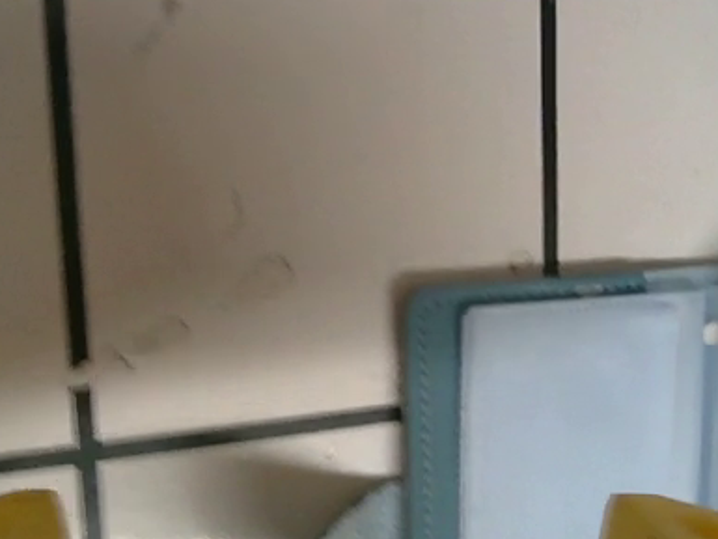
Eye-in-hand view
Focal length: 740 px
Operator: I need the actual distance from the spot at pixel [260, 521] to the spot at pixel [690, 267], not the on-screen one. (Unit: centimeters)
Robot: approx. 11 cm
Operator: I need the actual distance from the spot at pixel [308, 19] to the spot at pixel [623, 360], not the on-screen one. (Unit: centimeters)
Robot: approx. 10 cm
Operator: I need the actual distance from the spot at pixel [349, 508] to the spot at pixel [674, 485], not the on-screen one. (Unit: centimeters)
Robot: approx. 8 cm
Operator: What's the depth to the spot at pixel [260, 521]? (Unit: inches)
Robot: approx. 6 in
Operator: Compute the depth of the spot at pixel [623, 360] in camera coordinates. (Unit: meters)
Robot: approx. 0.17 m
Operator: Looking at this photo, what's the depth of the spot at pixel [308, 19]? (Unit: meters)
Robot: approx. 0.14 m
